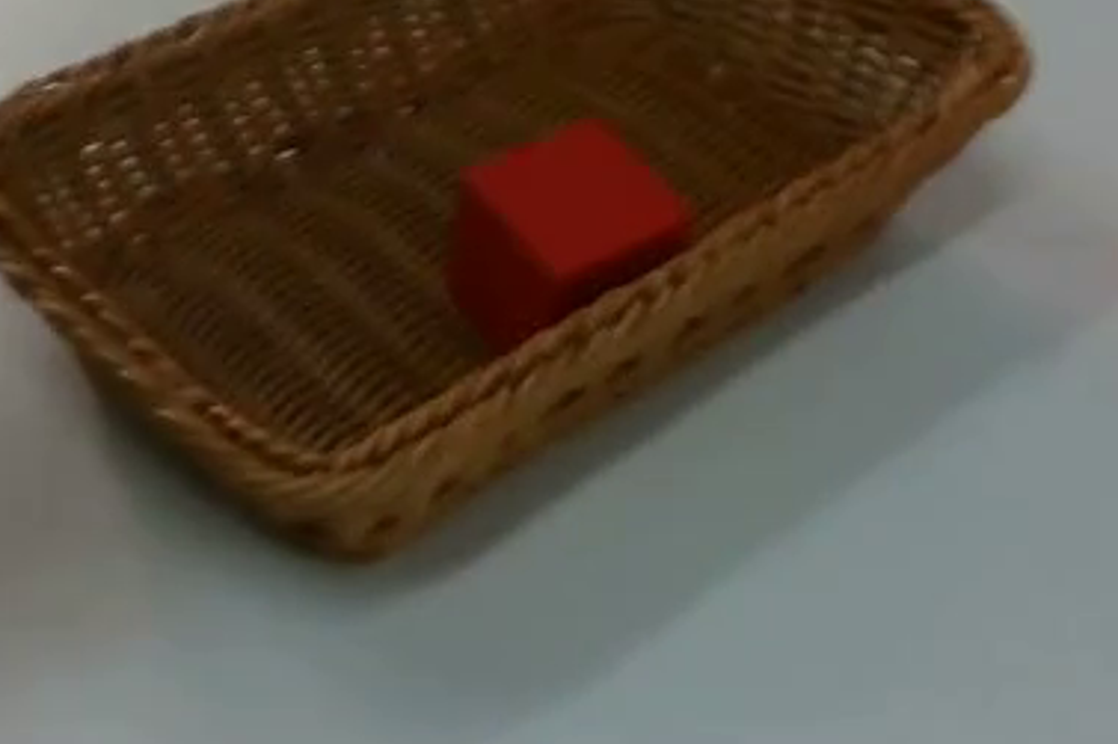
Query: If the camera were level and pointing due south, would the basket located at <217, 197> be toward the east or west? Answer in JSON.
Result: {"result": "east"}
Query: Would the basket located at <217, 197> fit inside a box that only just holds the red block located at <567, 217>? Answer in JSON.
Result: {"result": "no"}
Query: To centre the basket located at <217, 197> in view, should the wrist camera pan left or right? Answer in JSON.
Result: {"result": "left"}
